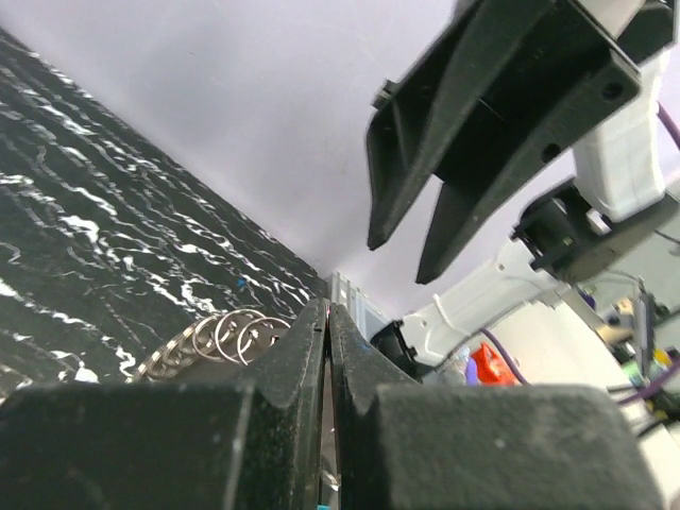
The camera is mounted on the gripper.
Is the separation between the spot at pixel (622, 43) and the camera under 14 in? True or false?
True.
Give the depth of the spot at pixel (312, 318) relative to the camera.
Approx. 4.8 in.
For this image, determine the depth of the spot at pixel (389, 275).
Approx. 34.3 in.
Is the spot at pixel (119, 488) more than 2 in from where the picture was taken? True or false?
False.
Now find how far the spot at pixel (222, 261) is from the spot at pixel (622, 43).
Approx. 20.5 in.
